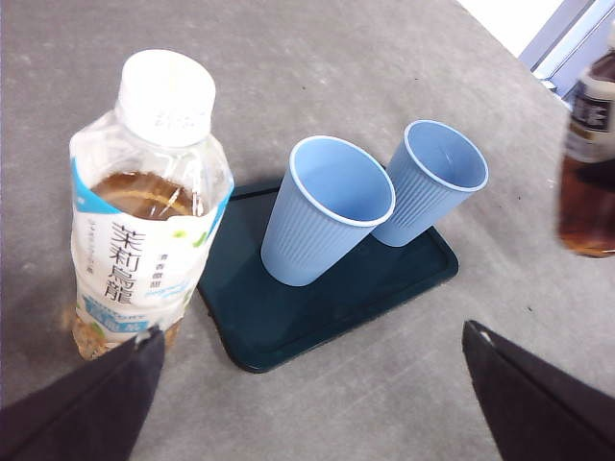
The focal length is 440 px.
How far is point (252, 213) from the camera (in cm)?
40.0
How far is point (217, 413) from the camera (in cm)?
29.3
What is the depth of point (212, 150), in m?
0.176
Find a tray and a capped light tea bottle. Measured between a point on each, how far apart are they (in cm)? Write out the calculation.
Tray: pixel (289, 327), depth ≈ 34.6 cm
Capped light tea bottle: pixel (145, 212), depth ≈ 16.2 cm
Offset in the image plane ≈ 9.4 cm
Depth offset = 34.6 - 16.2 = 18.4 cm
Distance = √(offset in the image plane² + depth offset²) = √(9.4² + 18.4²) = 20.7 cm
